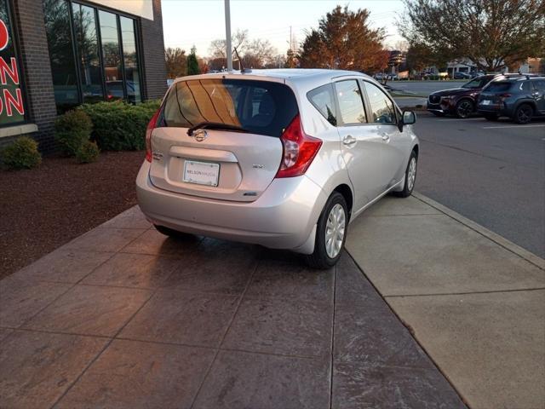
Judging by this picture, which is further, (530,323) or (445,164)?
(445,164)

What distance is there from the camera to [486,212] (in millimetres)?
6363

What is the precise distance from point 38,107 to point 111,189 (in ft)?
10.6

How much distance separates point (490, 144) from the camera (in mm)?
12617

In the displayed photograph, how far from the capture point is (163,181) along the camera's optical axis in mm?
4160

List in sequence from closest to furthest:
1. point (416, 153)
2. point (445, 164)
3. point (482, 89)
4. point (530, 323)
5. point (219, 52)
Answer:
1. point (530, 323)
2. point (416, 153)
3. point (445, 164)
4. point (482, 89)
5. point (219, 52)

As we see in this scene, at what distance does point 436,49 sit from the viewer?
80.0ft

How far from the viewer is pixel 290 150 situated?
3.73m

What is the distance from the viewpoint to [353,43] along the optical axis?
33.8 m

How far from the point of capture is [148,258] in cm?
460

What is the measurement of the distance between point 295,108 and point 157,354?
81.9 inches

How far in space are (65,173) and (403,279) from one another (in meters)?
6.10

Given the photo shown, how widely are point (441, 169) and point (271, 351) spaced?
23.5ft

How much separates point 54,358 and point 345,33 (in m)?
33.9

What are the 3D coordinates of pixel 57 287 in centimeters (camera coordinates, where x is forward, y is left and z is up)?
(400, 177, -68)

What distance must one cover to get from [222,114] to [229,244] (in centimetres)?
151

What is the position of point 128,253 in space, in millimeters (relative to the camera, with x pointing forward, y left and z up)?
(4742, 1409, -478)

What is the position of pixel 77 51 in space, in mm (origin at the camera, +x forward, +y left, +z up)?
(10727, 4316, 3376)

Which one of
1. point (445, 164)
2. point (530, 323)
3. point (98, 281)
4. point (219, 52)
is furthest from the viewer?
point (219, 52)

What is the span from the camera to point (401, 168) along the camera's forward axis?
242 inches

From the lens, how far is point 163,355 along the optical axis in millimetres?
3031

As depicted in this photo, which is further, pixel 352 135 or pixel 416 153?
pixel 416 153

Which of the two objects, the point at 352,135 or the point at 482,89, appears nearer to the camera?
the point at 352,135
